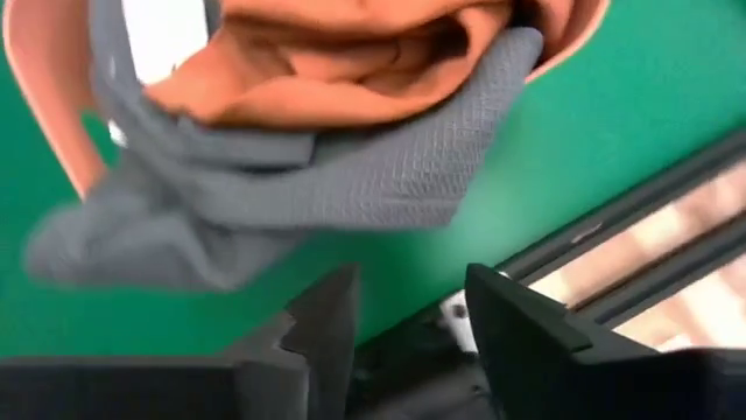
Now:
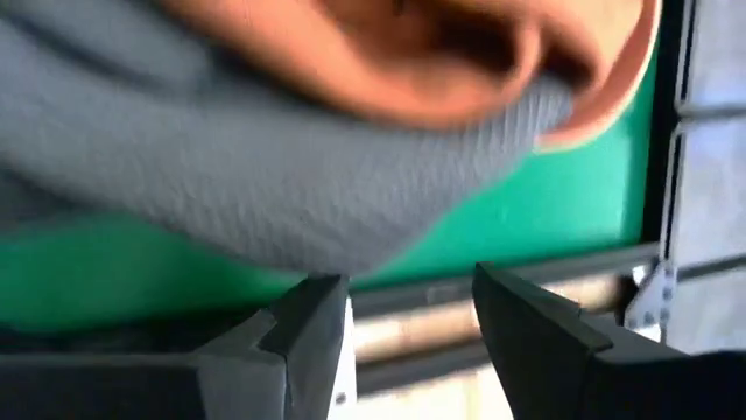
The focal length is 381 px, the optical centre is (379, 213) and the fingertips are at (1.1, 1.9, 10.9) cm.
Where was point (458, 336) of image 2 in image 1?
[636, 265]
